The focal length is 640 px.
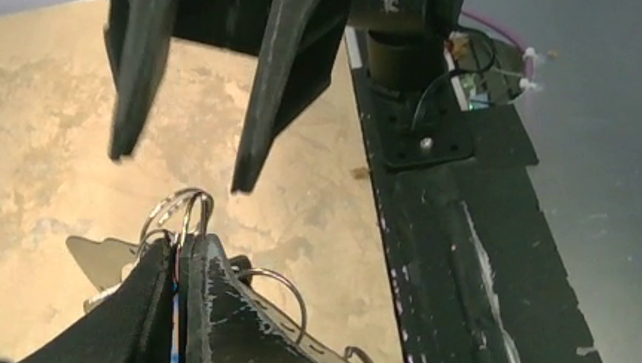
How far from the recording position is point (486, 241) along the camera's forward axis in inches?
18.61

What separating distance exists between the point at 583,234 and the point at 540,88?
0.143m

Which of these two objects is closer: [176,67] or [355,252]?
[355,252]

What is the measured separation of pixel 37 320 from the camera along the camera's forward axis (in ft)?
1.542

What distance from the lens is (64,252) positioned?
507 millimetres

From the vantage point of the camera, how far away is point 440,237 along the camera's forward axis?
1.579 ft

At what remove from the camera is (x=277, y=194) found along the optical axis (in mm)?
525

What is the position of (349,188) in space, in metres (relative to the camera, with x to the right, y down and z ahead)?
(0.021, 0.005, 0.522)

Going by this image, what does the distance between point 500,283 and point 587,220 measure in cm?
8.0

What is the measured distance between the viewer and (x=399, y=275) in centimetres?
46.6

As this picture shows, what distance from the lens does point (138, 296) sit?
108 mm

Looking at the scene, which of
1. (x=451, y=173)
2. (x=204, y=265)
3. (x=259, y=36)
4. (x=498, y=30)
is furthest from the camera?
(x=498, y=30)

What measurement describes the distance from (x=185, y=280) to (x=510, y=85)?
0.484 m

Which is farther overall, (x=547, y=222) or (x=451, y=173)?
(x=451, y=173)

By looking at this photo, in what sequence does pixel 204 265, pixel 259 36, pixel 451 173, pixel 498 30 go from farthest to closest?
pixel 498 30
pixel 451 173
pixel 259 36
pixel 204 265

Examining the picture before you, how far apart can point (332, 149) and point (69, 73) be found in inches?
12.30

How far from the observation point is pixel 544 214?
0.480m

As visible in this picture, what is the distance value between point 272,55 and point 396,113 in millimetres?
408

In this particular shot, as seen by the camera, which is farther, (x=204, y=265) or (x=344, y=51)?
(x=344, y=51)

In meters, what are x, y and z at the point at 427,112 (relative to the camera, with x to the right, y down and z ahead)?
(0.084, -0.057, 0.539)

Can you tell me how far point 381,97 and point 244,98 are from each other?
12.9cm

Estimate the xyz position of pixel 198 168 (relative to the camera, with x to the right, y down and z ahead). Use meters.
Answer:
(-0.108, -0.011, 0.549)

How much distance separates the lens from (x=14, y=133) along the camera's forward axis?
60.5 cm
